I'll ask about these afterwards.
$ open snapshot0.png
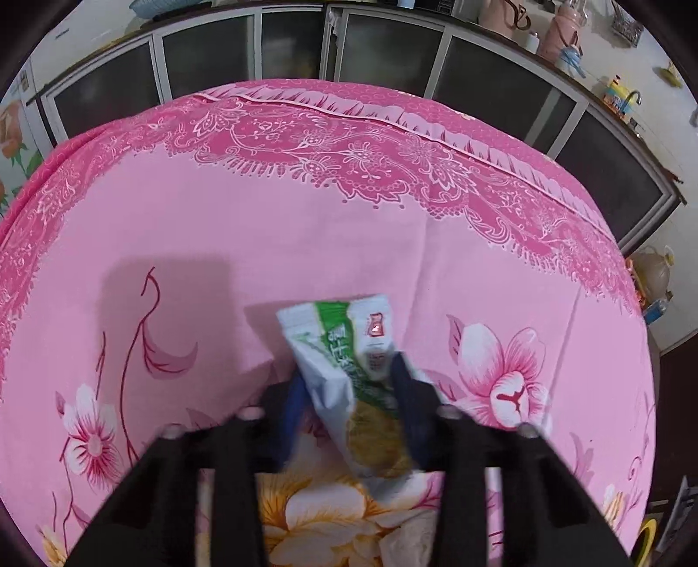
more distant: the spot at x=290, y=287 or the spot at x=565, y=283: spot at x=565, y=283
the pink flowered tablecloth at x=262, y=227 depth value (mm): 155
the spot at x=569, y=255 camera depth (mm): 194
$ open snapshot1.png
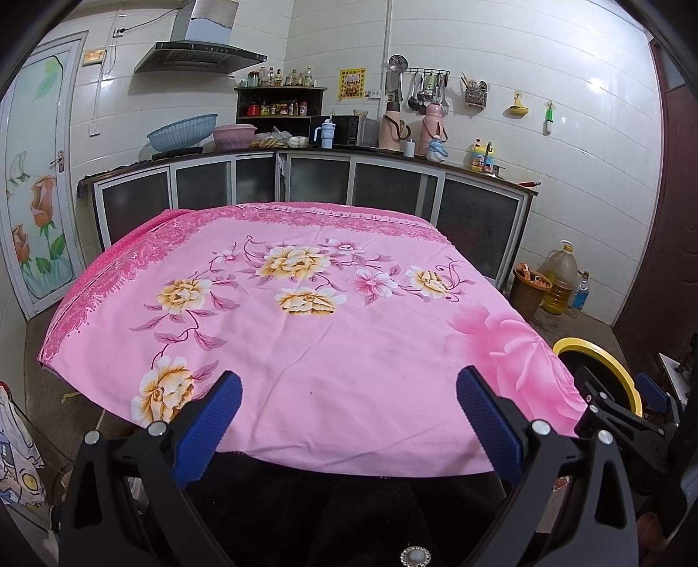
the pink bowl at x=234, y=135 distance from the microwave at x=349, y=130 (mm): 844
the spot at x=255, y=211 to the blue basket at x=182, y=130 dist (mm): 1173
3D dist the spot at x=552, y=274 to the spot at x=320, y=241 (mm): 1713
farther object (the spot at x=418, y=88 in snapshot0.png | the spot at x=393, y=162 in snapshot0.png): spot at x=418, y=88 in snapshot0.png
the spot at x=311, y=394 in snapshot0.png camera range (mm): 100
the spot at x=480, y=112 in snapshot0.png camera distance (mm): 794
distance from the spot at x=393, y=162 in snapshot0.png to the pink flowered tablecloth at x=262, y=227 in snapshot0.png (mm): 125
